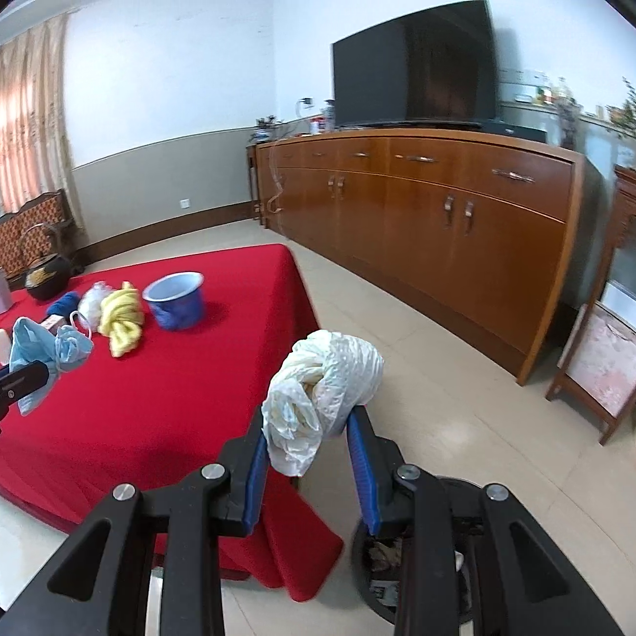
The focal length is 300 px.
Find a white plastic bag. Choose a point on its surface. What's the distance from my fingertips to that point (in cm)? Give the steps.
Where the fingertips would meet: pixel (311, 420), depth ≈ 12.9 cm
White plastic bag: pixel (330, 372), depth ≈ 11.8 cm
Forward = object depth - fingertip depth = 11.8 - 12.9 = -1.1 cm
Right of the fingertips ≈ 0.7 cm
Down from the fingertips ≈ -2.3 cm
Distance = sqrt(forward^2 + right^2 + down^2) = sqrt((-1.1)^2 + 0.7^2 + (-2.3)^2) = 2.6 cm
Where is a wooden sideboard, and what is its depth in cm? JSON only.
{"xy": [461, 224], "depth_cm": 89.8}
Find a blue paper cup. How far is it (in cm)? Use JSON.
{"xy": [175, 301], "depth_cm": 34.9}
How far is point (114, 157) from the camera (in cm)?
194.6
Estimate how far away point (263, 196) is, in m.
2.338
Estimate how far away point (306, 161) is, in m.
1.594
